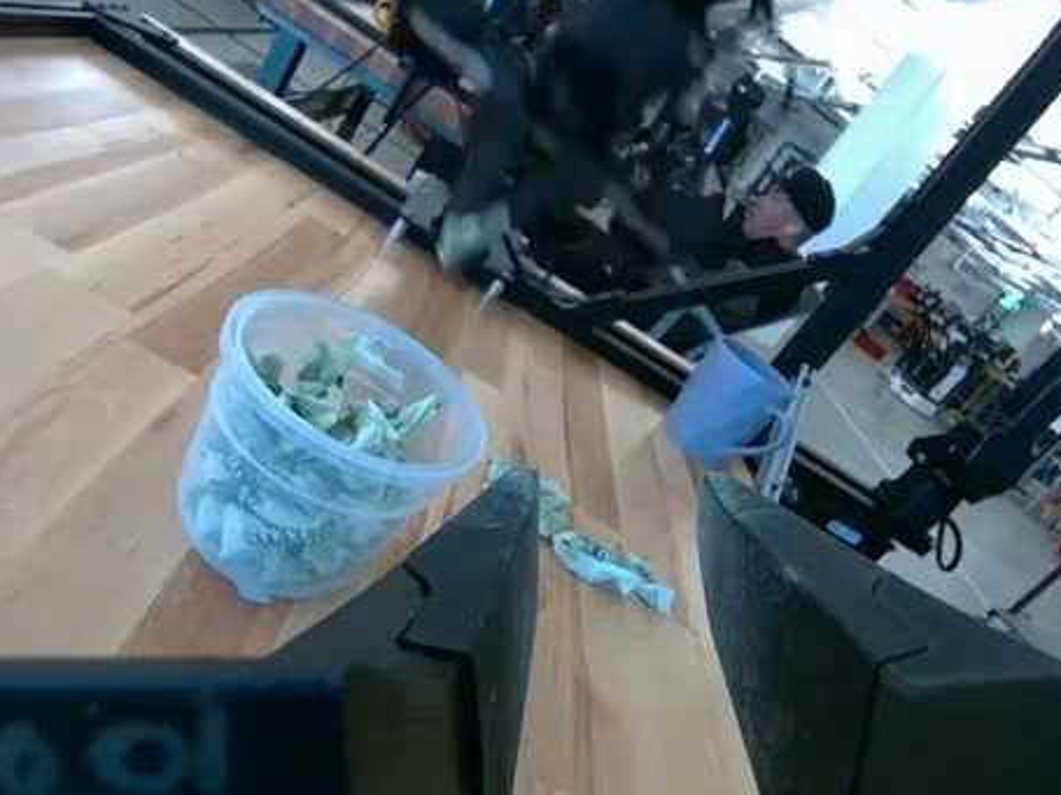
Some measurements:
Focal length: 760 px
the bin at pixel <322, 469> width (real) ... 11.5 cm
the bin at pixel <322, 469> depth from viewpoint ... 24.8 cm
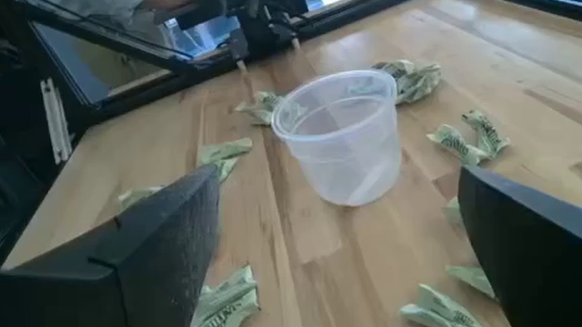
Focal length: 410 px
the cup at pixel <340, 135> width (real) ... 9.1 cm
the cup at pixel <340, 135> depth from viewpoint ... 29.3 cm
